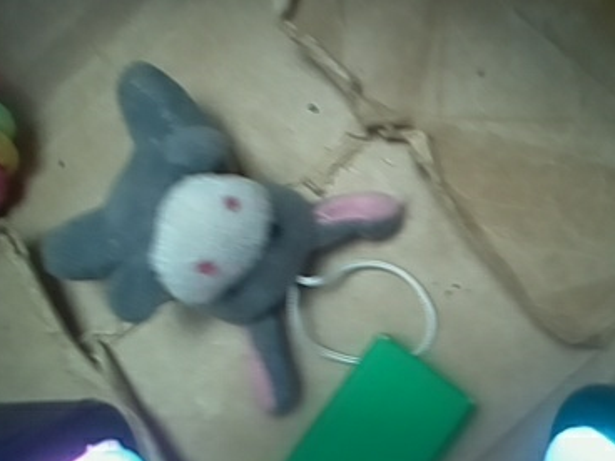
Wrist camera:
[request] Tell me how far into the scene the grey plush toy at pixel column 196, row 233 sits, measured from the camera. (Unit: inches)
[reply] 4.8 inches
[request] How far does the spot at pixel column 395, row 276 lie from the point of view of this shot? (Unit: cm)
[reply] 15.1 centimeters
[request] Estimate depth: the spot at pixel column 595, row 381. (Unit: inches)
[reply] 5.4 inches
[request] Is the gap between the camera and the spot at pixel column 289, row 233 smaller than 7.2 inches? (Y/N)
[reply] Y
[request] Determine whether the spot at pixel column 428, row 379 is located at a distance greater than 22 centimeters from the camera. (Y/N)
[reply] N
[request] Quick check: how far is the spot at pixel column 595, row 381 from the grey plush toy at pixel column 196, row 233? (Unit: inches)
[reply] 4.2 inches
